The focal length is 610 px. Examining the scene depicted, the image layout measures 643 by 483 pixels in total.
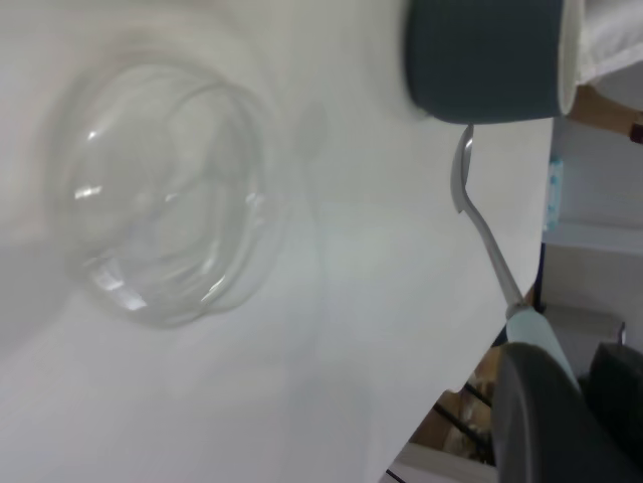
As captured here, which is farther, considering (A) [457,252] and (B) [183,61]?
(A) [457,252]

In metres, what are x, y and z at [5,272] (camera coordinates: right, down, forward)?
(-0.086, 0.006, 0.166)

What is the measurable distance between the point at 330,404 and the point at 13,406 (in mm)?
199

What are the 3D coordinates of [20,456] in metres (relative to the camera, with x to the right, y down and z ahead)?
(-0.088, 0.059, 0.177)

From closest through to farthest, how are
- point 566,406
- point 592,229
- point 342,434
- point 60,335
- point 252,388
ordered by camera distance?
point 566,406 < point 60,335 < point 252,388 < point 342,434 < point 592,229

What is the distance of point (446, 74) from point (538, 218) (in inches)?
22.93

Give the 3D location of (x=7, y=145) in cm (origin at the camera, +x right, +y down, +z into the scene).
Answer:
(-8.3, -2.7, 16.2)

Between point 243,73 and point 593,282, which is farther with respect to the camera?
point 593,282

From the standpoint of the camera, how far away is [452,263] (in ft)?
1.715

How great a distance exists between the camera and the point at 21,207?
16.7 centimetres

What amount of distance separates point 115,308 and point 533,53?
0.833 ft

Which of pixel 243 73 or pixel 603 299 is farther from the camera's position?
pixel 603 299

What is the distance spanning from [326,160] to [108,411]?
0.159 metres

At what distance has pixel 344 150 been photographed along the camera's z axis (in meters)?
0.321

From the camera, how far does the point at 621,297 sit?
4.398m

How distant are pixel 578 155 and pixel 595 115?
0.431ft

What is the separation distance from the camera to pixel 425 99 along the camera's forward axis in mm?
371

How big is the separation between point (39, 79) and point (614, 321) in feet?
15.889

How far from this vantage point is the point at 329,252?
1.053ft

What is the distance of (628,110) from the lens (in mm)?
1477

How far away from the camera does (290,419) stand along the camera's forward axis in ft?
1.012

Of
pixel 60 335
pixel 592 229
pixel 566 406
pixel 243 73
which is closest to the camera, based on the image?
pixel 566 406

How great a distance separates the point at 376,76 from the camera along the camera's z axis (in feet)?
1.127
